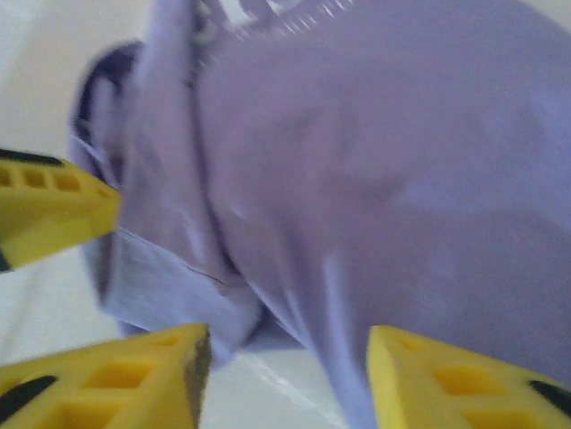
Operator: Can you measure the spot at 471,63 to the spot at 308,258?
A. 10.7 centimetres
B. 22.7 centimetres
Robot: A.
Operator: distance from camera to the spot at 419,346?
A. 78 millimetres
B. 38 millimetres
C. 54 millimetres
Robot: A.
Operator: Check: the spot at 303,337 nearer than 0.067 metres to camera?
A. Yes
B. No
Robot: B.
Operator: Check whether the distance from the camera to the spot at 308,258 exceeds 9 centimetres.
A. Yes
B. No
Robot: A.
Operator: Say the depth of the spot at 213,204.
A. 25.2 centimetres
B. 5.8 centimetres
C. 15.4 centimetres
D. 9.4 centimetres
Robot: C.
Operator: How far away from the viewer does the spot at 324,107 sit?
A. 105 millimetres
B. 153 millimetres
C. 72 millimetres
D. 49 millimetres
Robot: B.
